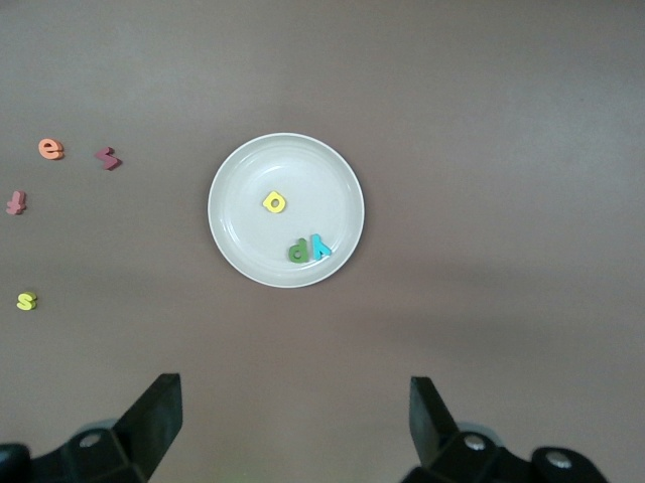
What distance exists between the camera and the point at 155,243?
53.2 cm

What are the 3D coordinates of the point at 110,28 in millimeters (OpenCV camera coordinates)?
(-265, -265, 476)

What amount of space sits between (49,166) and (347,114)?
39.7cm

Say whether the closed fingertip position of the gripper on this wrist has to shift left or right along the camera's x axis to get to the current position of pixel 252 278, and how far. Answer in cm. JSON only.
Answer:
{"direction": "left", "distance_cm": 8.5}

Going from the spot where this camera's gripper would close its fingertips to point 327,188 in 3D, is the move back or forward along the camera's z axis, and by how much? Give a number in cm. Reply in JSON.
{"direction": "forward", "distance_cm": 34.4}

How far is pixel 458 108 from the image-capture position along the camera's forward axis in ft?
1.614

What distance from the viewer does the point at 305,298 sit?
0.545m

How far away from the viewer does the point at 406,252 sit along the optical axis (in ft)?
1.740

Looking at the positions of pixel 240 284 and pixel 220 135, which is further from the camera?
pixel 240 284

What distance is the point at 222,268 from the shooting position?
538 mm

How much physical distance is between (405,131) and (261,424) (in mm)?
471

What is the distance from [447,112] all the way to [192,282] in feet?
1.341

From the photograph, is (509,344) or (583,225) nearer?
(583,225)

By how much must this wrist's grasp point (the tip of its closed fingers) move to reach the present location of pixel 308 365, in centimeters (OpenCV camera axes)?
(-1.3, 11.9, 40.3)

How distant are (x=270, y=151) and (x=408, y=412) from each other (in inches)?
16.70

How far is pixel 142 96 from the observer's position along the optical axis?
1.614 ft

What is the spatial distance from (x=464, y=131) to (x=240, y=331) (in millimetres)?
407

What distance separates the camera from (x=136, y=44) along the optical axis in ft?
1.572

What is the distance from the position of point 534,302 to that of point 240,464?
503 millimetres

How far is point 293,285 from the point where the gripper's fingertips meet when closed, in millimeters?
355

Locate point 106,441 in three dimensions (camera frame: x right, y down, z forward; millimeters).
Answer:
(-61, 55, 107)

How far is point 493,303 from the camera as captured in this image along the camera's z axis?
54.4cm

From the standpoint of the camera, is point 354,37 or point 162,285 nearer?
point 354,37

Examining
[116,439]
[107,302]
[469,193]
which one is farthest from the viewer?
[107,302]

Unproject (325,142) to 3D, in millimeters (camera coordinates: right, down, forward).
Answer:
(0, -130, 502)

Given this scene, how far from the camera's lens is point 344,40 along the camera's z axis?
477mm

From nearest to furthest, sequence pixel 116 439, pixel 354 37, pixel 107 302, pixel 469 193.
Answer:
pixel 116 439
pixel 354 37
pixel 469 193
pixel 107 302
